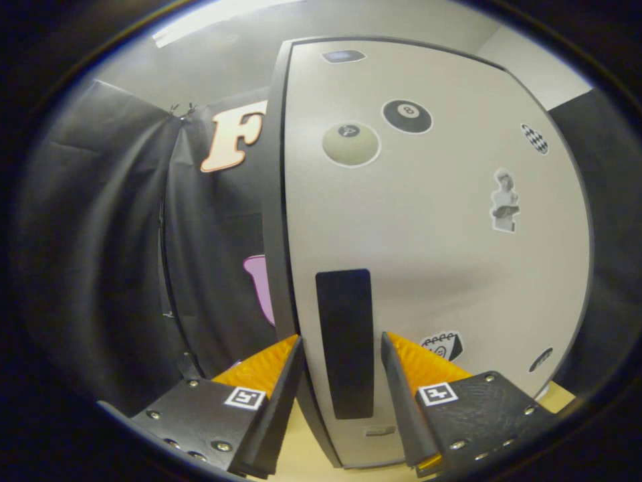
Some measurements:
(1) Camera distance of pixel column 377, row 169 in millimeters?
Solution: 146 millimetres
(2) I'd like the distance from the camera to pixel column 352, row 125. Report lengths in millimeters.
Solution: 149 millimetres
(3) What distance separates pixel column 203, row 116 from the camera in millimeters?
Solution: 668 millimetres
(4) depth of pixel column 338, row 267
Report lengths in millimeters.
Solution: 142 millimetres
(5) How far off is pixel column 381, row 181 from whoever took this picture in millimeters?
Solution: 145 millimetres
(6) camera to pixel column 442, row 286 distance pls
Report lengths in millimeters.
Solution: 138 millimetres
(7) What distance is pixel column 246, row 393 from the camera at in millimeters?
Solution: 62 millimetres
